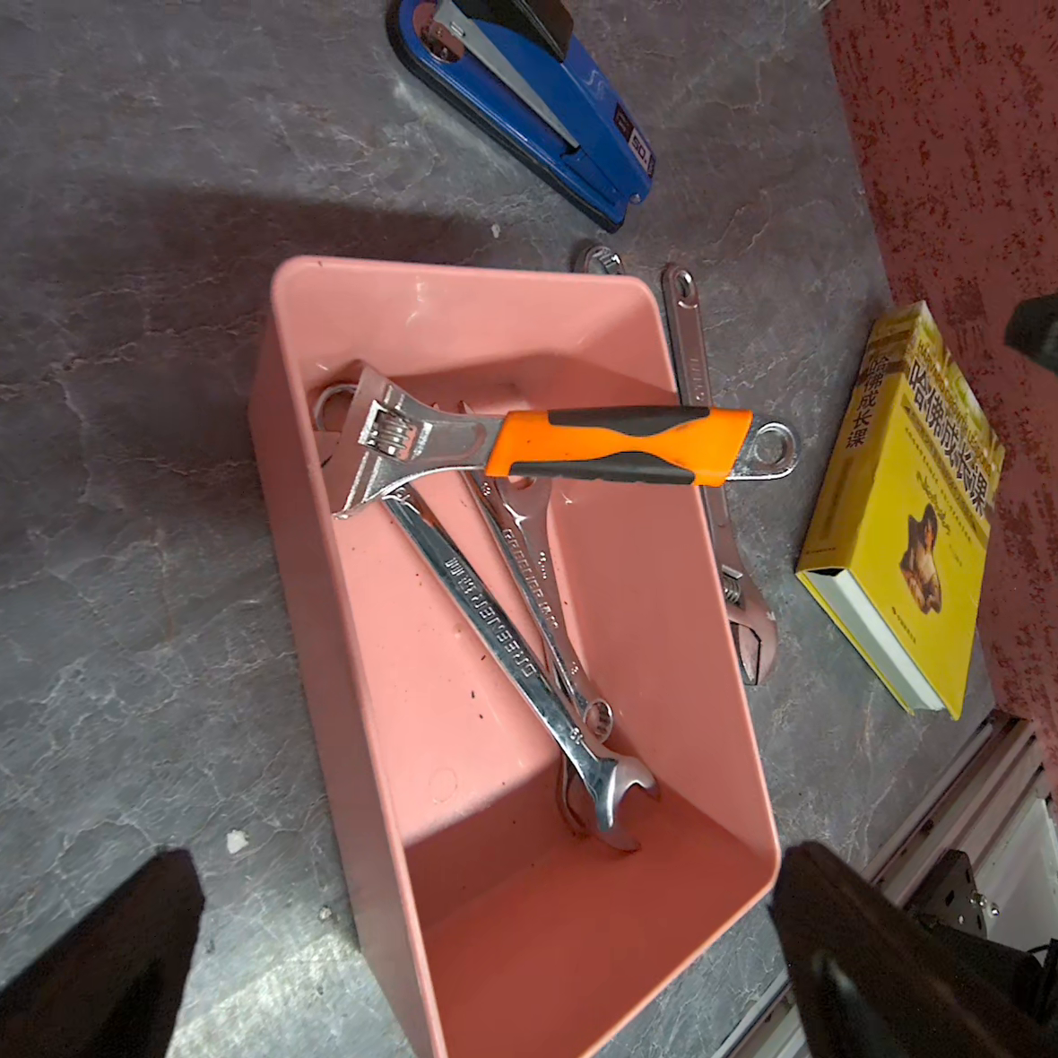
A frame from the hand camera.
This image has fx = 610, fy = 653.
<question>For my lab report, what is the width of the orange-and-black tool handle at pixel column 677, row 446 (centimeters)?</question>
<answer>Around 2.6 centimeters, I'd say.</answer>
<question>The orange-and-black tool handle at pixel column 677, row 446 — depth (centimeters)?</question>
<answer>Its depth is about 23.0 centimeters.</answer>
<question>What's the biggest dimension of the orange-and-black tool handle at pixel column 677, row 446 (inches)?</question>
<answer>Maybe 3.7 inches.</answer>
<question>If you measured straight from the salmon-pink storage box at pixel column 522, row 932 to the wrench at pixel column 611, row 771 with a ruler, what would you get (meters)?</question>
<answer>Around 0.071 meters.</answer>
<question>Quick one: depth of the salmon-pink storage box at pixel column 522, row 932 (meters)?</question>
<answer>Close to 0.237 meters.</answer>
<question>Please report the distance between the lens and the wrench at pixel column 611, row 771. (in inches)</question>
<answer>Close to 10.6 inches.</answer>
